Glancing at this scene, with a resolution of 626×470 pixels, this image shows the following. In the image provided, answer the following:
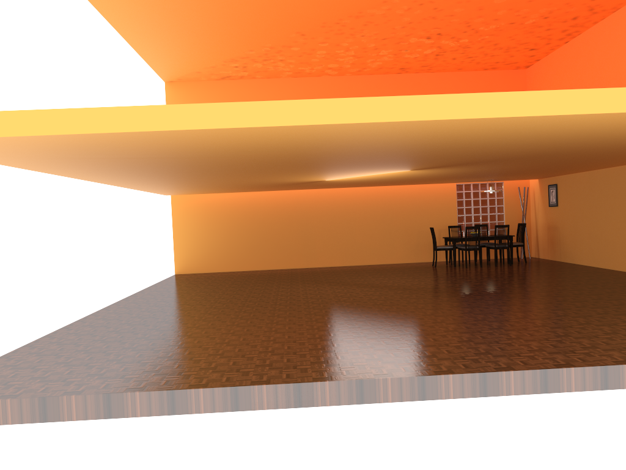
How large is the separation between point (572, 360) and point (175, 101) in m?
10.1

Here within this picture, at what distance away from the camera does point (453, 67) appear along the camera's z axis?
11668 millimetres

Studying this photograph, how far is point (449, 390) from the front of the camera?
3671mm

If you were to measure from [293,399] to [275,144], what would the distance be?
2.02 meters

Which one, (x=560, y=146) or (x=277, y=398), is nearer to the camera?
(x=277, y=398)

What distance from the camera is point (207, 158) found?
517 centimetres

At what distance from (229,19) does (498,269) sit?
6344 mm

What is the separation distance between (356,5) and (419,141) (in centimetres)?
419

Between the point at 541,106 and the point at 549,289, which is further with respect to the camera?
the point at 549,289

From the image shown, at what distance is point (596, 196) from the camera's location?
953cm

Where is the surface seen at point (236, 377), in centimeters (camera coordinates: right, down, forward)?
(-54, 101, 382)

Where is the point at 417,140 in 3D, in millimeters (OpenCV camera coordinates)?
(882, -799, 4586)

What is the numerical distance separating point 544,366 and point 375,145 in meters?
2.25

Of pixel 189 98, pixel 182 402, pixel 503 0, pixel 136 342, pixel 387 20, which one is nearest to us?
pixel 182 402

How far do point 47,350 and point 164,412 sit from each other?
1965mm

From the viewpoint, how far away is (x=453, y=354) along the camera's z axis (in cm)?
420

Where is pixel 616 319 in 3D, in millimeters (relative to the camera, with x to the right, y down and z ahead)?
(2910, 806, 5198)

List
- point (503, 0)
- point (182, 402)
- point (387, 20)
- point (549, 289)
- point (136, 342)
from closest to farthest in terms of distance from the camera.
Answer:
point (182, 402)
point (136, 342)
point (549, 289)
point (503, 0)
point (387, 20)

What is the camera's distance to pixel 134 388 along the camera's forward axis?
3684 mm

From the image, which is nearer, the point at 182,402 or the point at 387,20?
the point at 182,402

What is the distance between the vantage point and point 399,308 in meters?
6.31

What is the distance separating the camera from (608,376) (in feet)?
12.2

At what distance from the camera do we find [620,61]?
8.67 metres
